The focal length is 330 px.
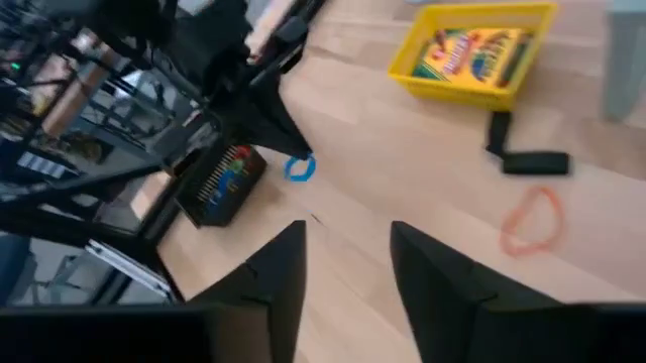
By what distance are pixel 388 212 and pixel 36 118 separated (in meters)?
1.900

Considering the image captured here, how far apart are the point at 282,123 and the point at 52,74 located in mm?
1957

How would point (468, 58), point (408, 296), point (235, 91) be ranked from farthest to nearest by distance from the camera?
point (468, 58) > point (235, 91) > point (408, 296)

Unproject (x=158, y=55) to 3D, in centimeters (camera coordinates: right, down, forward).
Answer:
(-13.1, -10.0, 26.1)

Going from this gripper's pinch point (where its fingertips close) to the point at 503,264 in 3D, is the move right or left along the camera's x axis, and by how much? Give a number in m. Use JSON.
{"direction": "right", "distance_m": 0.164}

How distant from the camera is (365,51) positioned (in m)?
0.536

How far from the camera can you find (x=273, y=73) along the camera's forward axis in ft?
0.959

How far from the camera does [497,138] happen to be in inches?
14.09

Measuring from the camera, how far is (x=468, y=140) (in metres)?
0.381

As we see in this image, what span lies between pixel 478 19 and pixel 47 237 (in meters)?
0.684

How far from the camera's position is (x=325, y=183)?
47.1 cm

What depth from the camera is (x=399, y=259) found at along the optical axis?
0.097m

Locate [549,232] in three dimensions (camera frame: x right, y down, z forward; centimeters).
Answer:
(21.2, 4.9, 30.2)

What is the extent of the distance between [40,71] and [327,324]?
215.6cm

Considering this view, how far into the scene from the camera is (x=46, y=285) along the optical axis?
230.3cm

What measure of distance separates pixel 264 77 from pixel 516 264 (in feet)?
0.948

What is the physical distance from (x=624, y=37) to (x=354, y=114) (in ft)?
1.017

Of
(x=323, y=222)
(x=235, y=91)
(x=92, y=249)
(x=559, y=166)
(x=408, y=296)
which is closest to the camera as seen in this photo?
(x=408, y=296)

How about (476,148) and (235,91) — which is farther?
(476,148)

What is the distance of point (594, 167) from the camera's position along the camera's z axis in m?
0.304

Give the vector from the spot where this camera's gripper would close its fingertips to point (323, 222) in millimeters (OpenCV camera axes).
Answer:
(-8, 39, 336)

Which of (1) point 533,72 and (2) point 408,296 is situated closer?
(2) point 408,296

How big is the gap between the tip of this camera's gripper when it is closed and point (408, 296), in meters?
0.027

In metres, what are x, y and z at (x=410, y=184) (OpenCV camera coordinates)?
(0.108, 0.005, 0.399)

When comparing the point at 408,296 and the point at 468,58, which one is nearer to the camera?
the point at 408,296

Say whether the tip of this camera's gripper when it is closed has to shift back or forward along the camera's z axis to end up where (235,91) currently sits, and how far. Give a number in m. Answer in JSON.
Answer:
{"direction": "forward", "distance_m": 0.168}

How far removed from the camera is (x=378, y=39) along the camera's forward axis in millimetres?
532
